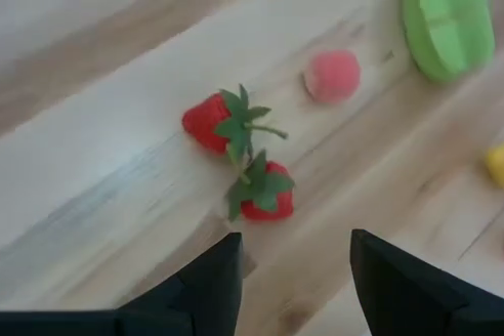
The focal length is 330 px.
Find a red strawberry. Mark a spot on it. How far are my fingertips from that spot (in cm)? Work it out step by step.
Where the fingertips would meet: pixel (295, 245), depth ≈ 11.0 cm
Red strawberry: pixel (259, 195), depth ≈ 16.0 cm
Forward = object depth - fingertip depth = 16.0 - 11.0 = 5.0 cm
Right of the fingertips ≈ -1.3 cm
Down from the fingertips ≈ -1.5 cm
Distance = sqrt(forward^2 + right^2 + down^2) = sqrt(5.0^2 + (-1.3)^2 + (-1.5)^2) = 5.4 cm
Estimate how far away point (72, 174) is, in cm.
16.4
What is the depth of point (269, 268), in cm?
18.7
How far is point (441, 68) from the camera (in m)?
0.207
